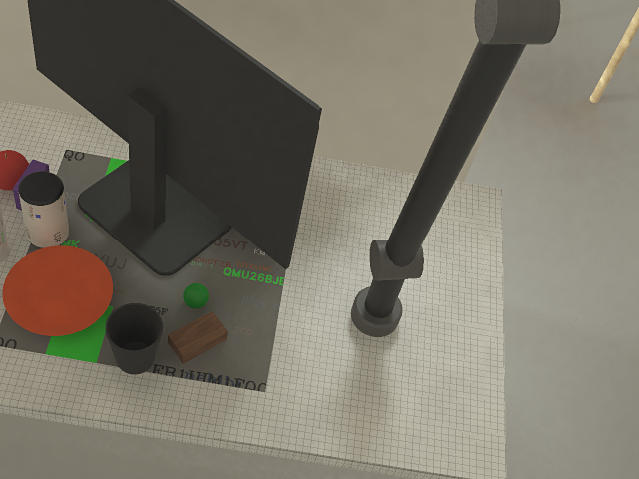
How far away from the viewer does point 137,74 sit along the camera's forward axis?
52.28 inches

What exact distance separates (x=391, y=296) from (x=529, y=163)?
58.50 inches

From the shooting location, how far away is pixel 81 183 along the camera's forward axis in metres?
1.573

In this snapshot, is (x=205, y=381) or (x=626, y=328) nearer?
(x=205, y=381)

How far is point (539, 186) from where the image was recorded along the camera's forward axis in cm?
272.3

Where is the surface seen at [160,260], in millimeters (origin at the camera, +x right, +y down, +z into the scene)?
(-255, 34, 1493)

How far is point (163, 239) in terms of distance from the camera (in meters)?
1.518

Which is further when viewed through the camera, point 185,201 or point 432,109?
point 432,109

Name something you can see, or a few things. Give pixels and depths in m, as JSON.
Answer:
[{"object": "monitor", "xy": [180, 128], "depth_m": 1.336}, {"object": "block", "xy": [197, 337], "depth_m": 1.406}]

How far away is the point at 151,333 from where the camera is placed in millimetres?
1383

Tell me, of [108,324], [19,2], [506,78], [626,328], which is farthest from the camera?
[626,328]

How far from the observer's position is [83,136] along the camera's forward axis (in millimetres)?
1632

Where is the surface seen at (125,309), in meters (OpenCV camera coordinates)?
(-0.281, 0.102, 1.349)

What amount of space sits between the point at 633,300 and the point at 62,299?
5.444ft

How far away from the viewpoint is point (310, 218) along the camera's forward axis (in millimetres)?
1600

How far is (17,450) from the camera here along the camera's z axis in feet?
6.705

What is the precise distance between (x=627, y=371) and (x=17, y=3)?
66.66 inches

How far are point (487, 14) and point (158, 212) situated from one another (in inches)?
29.31
